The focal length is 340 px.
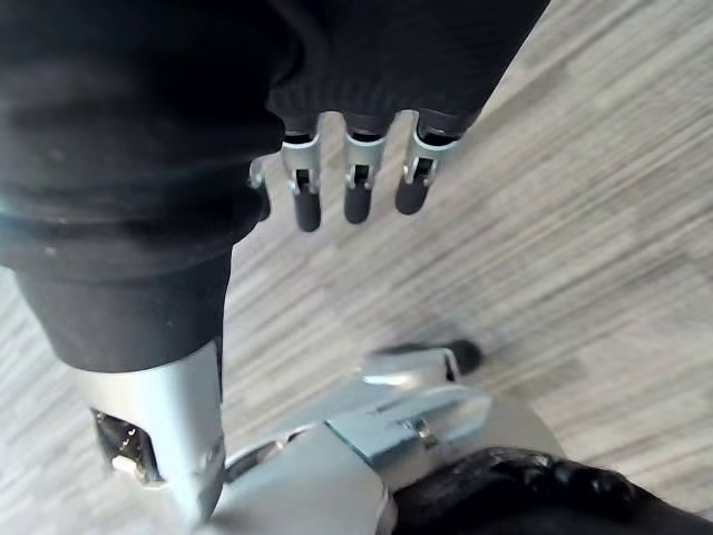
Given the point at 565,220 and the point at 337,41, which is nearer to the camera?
the point at 337,41

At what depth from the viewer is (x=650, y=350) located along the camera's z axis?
435 millimetres

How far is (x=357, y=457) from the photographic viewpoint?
0.411 feet

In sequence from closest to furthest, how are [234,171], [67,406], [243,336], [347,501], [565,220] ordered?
[234,171], [347,501], [565,220], [243,336], [67,406]

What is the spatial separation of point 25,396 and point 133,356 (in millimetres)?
1518

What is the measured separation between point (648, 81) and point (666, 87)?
23mm

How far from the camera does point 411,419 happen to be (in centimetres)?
15.9

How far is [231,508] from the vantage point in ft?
0.322

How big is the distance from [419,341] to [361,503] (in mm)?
455

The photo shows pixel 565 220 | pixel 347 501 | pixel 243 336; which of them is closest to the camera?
pixel 347 501

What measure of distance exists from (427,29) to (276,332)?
640 millimetres

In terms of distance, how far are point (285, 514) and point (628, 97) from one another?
2.056 feet

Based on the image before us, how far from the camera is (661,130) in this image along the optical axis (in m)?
0.440

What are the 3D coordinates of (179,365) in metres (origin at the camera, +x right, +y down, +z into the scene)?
(-0.032, 0.017, 0.065)

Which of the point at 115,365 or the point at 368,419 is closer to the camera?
the point at 115,365

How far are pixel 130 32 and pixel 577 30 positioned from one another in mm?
669

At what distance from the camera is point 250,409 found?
2.243 ft

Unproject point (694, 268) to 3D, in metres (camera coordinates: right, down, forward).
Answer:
(0.438, -0.013, 0.419)

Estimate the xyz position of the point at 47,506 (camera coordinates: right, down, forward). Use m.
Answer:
(-0.915, 0.697, 1.002)

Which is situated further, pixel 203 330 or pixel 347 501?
pixel 347 501

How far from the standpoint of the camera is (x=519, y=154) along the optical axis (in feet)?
1.668

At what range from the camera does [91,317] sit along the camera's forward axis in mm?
56

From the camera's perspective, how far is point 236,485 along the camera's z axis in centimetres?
10.7
